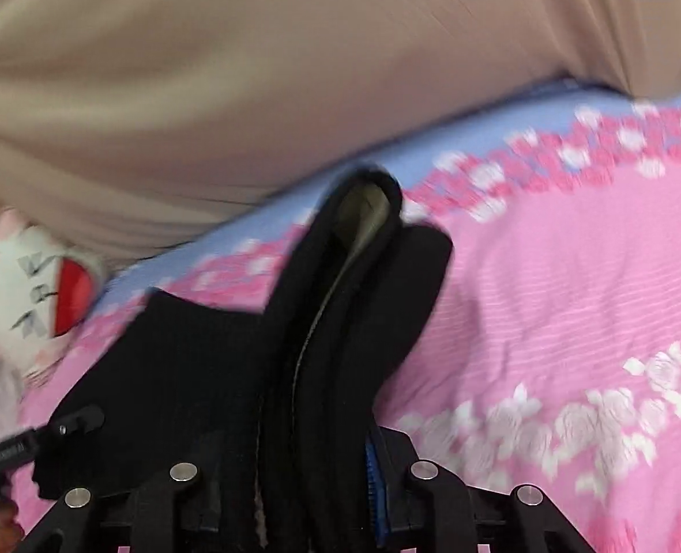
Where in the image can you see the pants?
(335,343)

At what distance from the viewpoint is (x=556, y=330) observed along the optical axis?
19.5 centimetres

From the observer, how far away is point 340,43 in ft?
0.961

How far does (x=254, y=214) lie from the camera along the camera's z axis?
0.544 metres

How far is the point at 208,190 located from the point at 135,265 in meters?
0.354

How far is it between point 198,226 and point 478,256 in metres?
0.463

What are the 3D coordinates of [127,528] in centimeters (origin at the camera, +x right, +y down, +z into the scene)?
(-4.5, 5.3, 5.1)

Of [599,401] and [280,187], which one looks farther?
[280,187]

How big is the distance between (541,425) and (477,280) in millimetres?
124

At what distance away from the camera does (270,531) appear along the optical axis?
0.219 ft

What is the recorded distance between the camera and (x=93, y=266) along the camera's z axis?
0.663 metres

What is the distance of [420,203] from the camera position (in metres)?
0.362

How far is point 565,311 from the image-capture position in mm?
200

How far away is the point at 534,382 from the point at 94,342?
70.0cm

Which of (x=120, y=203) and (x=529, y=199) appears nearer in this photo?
(x=529, y=199)

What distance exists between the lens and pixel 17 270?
0.533m

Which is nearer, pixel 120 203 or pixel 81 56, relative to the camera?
pixel 81 56

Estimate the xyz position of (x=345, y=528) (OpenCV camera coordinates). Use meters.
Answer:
(0.003, 0.058, 0.067)
